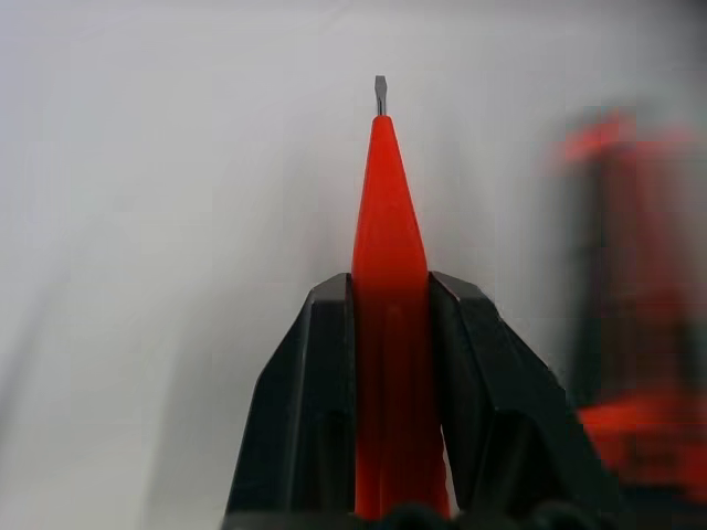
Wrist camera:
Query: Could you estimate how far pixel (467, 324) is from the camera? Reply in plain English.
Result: Pixel (467, 324) appears at a camera distance of 70 mm.
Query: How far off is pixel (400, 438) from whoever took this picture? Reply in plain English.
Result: The picture puts pixel (400, 438) at a depth of 77 mm.
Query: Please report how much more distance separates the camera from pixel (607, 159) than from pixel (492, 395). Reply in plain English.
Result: Along the optical axis, pixel (607, 159) is offset behind pixel (492, 395) by 89 mm.
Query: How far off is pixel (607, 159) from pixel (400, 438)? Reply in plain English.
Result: The Euclidean distance from pixel (400, 438) to pixel (607, 159) measures 126 mm.
